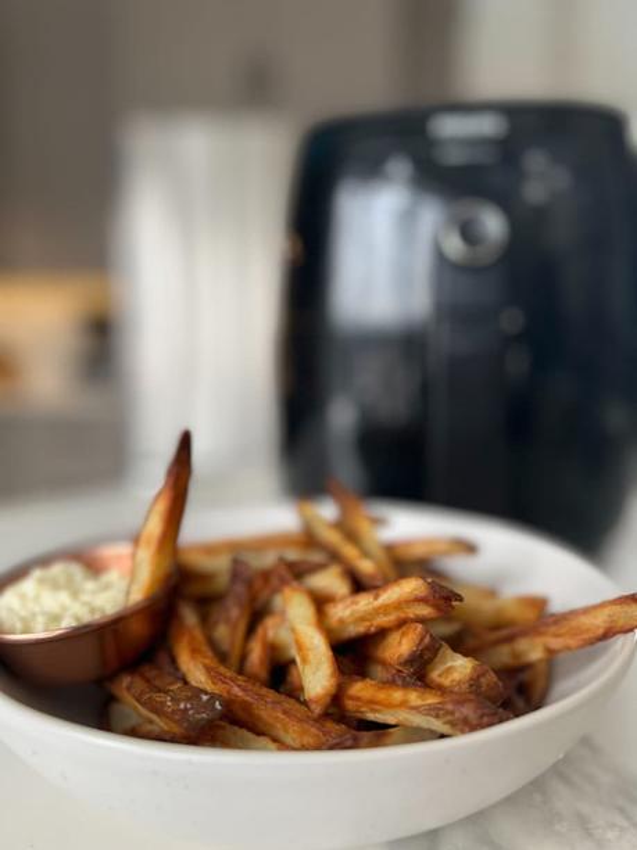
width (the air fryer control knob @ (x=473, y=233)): 4.5 cm
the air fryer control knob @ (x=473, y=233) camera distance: 90.3 cm
